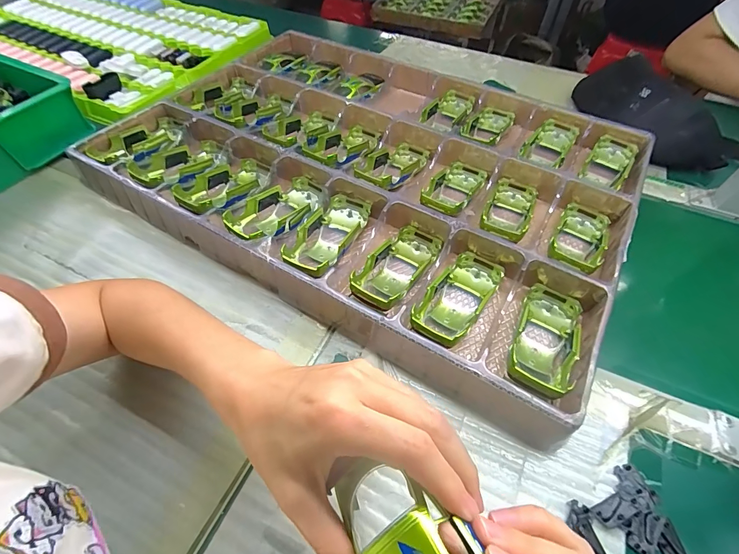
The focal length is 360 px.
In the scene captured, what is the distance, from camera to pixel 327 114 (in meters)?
0.574

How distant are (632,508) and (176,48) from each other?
94.6 cm

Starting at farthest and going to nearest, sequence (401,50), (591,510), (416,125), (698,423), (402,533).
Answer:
(401,50) → (416,125) → (698,423) → (591,510) → (402,533)

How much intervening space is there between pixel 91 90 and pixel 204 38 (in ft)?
0.805

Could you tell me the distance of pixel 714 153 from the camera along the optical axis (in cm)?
52.2

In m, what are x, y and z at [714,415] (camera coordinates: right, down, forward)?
(0.307, 0.124, 0.324)

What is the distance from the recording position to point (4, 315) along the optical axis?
20.9 cm

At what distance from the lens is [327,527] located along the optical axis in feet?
0.533

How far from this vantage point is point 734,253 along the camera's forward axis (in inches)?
19.16

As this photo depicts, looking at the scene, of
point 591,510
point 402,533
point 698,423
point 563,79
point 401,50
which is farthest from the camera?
point 401,50

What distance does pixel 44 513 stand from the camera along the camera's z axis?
0.630ft

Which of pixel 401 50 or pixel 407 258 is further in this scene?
pixel 401 50

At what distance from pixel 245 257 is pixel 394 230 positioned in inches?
7.05

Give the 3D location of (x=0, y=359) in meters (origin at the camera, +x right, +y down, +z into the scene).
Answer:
(-0.204, 0.046, 0.200)

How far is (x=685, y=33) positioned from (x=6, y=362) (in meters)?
1.055

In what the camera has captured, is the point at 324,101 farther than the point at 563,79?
No

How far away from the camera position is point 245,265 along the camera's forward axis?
39.3 cm

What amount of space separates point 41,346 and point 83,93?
0.574 metres

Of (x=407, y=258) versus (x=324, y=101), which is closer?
(x=407, y=258)

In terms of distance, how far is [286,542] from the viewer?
26.7 centimetres

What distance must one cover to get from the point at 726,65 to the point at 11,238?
1147mm

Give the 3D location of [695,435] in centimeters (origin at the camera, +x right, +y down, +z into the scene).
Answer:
(28.1, 13.6, 31.2)

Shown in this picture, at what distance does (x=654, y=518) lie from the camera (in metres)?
0.277
